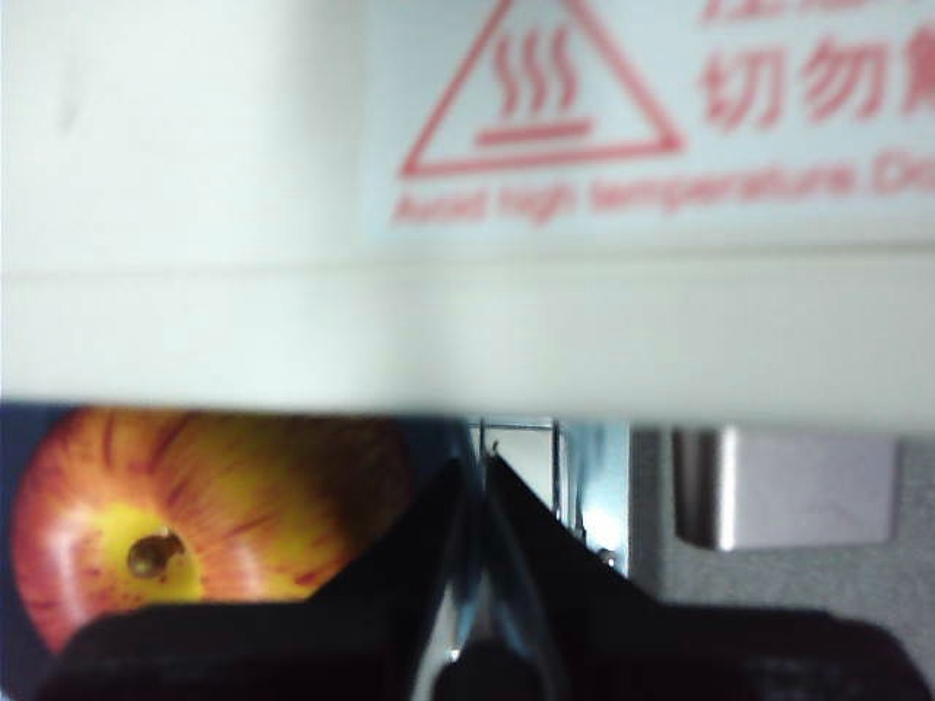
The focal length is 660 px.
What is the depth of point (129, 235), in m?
0.061
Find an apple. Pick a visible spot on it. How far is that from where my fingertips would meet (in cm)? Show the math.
Where the fingertips would meet: at (478, 475), depth: about 13.4 cm
Apple: at (143, 507), depth: about 11.2 cm
Ahead = object depth - fingertip depth = 11.2 - 13.4 = -2.2 cm
Right of the fingertips: about -5.7 cm
Down from the fingertips: about 0.1 cm
Straight-line distance = sqrt(ahead^2 + right^2 + down^2) = sqrt((-2.2)^2 + (-5.7)^2 + 0.1^2) = 6.1 cm
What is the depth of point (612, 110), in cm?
4.6
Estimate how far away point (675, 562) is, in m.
0.239
